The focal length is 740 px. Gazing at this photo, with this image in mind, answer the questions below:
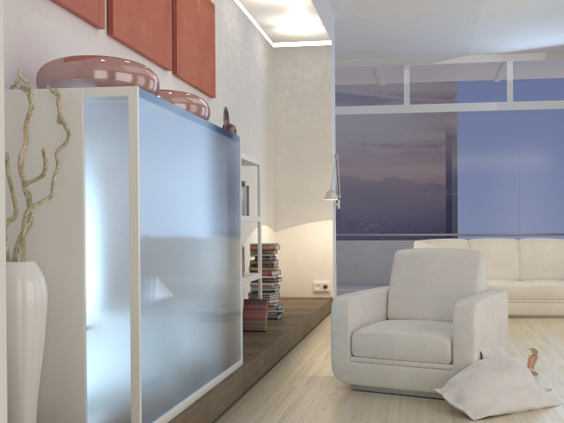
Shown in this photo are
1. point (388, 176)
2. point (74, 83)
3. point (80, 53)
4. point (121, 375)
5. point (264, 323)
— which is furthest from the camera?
point (388, 176)

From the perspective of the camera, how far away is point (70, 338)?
2.97m

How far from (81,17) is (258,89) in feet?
14.2

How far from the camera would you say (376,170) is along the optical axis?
673 inches

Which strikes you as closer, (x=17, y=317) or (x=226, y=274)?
(x=17, y=317)

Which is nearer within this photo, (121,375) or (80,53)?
(121,375)

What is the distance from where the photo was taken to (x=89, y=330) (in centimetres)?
297

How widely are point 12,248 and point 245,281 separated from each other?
270 cm

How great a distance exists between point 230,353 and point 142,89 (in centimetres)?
183

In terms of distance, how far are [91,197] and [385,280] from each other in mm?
9834

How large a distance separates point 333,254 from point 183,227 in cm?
562

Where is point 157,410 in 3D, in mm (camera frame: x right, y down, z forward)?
(-516, 828, 3113)

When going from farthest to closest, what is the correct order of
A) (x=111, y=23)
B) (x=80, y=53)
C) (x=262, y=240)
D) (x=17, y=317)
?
(x=262, y=240)
(x=111, y=23)
(x=80, y=53)
(x=17, y=317)

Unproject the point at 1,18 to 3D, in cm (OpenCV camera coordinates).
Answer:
(-72, -49, 196)

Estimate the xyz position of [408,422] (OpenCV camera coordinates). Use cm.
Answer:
(65, 108, 375)

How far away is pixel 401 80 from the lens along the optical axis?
498 inches

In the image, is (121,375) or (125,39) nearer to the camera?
(121,375)

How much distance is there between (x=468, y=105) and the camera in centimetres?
1111

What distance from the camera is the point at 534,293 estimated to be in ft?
25.8

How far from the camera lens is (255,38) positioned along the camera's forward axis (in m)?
8.09

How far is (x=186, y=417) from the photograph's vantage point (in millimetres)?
3379

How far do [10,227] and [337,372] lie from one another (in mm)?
2281

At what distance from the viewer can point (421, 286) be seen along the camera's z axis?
192 inches
